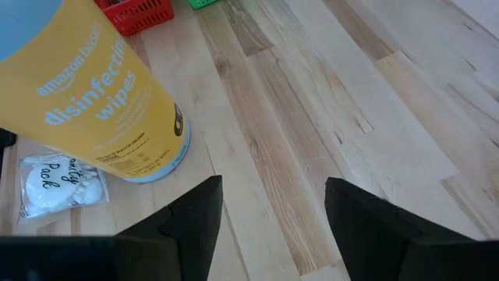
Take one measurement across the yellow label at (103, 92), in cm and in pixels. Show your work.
Actual size ≈ 9.5 cm
Edge pixels: (43, 143), (141, 61)
Apparent size = √((141 − 43)² + (143 − 61)²) = 128 px
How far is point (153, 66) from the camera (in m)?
0.37
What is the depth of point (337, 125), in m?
0.28
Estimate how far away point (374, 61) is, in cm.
30.2
